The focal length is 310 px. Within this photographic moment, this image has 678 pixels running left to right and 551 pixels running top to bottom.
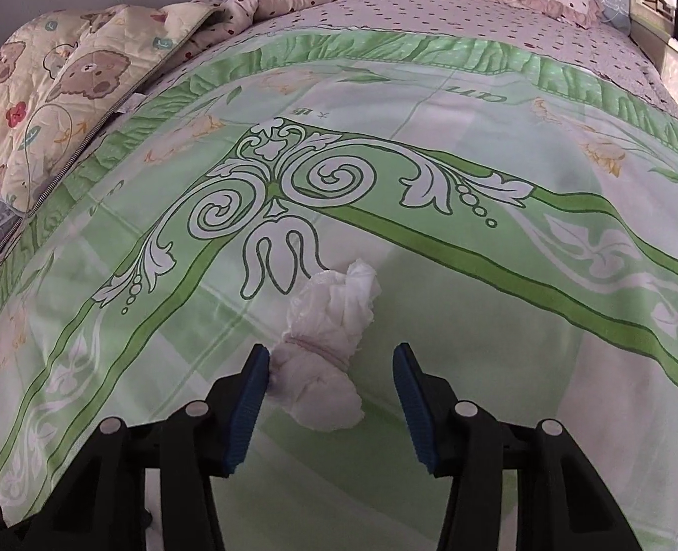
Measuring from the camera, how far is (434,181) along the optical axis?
0.648 feet

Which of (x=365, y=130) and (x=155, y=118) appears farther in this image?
(x=155, y=118)

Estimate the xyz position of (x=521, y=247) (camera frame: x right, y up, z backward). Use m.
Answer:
(0.107, 0.016, -0.156)

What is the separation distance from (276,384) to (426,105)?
0.902ft

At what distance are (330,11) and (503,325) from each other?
0.92 metres

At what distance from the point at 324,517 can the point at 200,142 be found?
0.36m

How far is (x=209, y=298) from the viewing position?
18.1 centimetres

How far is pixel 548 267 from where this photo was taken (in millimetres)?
146

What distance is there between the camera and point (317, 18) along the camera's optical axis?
58.0 centimetres

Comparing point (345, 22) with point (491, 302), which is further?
point (345, 22)

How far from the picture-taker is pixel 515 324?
135 millimetres

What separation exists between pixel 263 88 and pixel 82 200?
303mm

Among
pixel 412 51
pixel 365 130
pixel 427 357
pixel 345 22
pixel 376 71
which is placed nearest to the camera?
pixel 427 357

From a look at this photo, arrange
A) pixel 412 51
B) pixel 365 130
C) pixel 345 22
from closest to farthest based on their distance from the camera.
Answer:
pixel 365 130
pixel 412 51
pixel 345 22

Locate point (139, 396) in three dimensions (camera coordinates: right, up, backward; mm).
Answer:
(-125, -77, -151)

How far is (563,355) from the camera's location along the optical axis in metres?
0.12

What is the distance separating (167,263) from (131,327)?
56mm

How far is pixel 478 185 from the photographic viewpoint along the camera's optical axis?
18.8cm

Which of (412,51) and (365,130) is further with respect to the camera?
(412,51)

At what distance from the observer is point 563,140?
194 millimetres

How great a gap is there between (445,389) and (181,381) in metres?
0.14

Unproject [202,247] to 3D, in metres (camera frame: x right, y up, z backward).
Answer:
(-0.099, 0.021, -0.206)

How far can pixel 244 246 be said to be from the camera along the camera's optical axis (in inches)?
7.79
